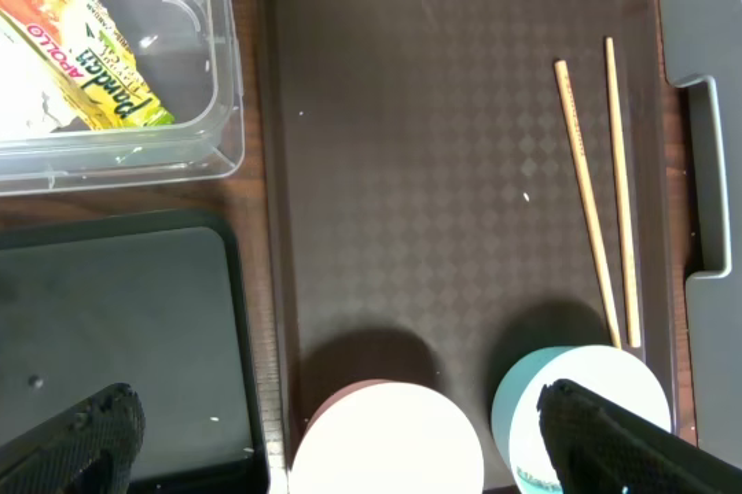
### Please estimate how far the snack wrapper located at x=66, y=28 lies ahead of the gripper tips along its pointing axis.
~19.8 centimetres.

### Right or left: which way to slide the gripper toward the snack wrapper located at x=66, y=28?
Left.

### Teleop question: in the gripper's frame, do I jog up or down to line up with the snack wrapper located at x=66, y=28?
Up.

